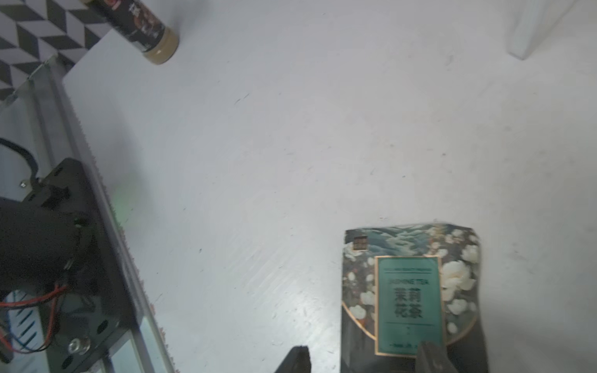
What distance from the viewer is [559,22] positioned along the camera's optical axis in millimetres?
157

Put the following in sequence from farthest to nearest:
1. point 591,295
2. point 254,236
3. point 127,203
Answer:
point 127,203 → point 254,236 → point 591,295

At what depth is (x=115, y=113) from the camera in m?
0.322

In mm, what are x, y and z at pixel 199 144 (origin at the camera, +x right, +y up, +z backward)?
(-86, 34, -255)

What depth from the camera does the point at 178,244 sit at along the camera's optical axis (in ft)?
0.729

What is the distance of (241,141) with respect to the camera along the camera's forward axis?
23.5 cm

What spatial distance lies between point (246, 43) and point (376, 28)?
0.131 m

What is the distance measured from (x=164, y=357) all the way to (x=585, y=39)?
346 millimetres

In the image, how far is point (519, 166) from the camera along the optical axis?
0.138 metres

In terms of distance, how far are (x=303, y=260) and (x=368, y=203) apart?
0.056 m

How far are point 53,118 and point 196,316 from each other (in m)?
0.301

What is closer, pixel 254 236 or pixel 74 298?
pixel 254 236

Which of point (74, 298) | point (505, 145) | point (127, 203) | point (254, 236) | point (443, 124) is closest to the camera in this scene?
point (505, 145)

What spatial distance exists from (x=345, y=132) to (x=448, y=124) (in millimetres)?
72

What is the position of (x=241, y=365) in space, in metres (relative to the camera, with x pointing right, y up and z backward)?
(-0.035, -0.106, -0.166)

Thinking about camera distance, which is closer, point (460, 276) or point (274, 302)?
point (460, 276)

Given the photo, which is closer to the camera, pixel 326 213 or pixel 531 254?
pixel 531 254

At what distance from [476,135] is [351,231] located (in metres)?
0.100

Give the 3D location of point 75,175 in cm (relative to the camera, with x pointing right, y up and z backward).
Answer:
(-20.5, 0.8, -28.4)

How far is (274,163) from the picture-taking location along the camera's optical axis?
0.213 m

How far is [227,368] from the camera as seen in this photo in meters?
0.170

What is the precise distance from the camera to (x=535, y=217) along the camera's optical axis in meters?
0.126

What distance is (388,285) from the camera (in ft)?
0.467
